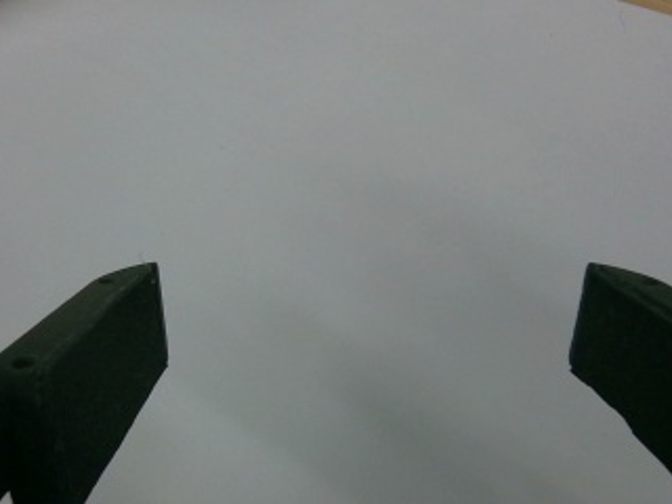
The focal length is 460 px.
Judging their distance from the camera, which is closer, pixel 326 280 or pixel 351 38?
pixel 326 280

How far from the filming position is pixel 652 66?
265mm

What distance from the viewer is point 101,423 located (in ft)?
0.24

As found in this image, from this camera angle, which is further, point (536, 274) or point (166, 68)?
point (166, 68)

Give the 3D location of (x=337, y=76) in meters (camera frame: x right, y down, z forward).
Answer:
(0.000, -0.095, 0.247)

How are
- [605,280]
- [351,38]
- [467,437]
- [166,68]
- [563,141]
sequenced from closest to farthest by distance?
[605,280]
[467,437]
[563,141]
[166,68]
[351,38]

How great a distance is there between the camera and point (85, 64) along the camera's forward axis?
248 millimetres

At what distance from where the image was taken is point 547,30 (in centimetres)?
28.2

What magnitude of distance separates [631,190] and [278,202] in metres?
0.16

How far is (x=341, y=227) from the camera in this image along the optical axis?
189 millimetres

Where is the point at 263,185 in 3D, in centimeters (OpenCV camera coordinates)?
(-3.2, -2.9, 20.1)

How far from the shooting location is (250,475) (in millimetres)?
135

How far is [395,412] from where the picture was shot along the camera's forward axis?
0.482 feet

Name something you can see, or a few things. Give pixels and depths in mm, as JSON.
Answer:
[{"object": "bench", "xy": [358, 190], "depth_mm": 201}]

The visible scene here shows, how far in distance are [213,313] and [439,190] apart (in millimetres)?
110

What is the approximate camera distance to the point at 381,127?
8.85 inches

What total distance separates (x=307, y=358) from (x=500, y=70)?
0.20 metres

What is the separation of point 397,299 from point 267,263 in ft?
0.17
